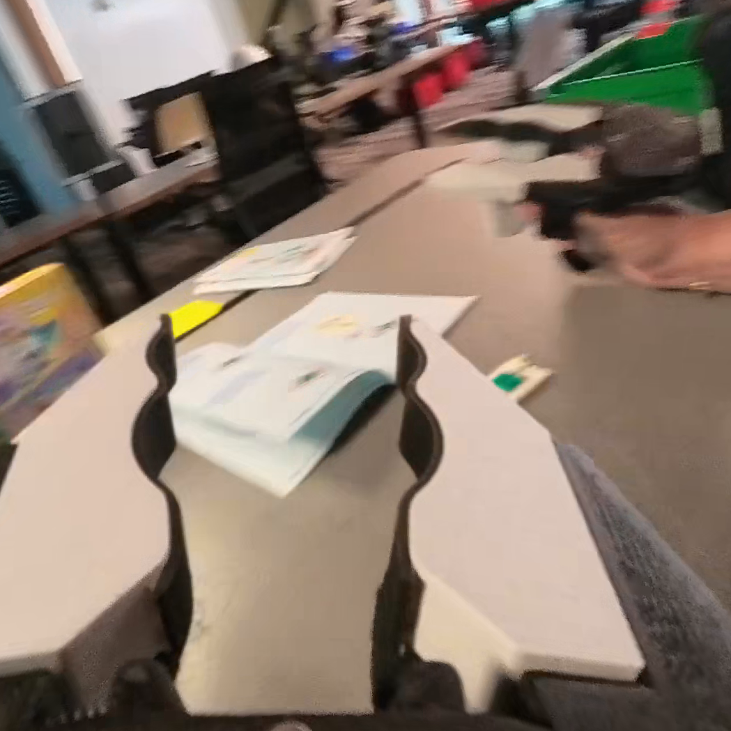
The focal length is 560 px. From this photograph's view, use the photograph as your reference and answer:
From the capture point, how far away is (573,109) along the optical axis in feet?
1.351

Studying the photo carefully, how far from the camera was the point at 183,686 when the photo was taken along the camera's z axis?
0.820ft

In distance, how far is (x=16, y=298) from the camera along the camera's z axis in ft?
1.316

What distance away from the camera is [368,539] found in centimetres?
29.9

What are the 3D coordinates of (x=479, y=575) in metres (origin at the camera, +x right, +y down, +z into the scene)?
(0.014, 0.027, 0.073)

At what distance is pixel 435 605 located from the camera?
0.070 m

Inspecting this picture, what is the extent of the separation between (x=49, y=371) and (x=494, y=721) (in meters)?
0.461

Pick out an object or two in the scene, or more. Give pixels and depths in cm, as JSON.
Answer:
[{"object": "open instruction booklet", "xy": [276, 396], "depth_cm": 36.8}, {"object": "grey table", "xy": [711, 432], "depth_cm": 30.8}]

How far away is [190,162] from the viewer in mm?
2773

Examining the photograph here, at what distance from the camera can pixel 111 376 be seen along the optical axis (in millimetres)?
103

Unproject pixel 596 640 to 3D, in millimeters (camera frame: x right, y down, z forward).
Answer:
(26, 31, 67)

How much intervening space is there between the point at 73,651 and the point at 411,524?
45mm

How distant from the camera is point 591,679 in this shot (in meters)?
0.064
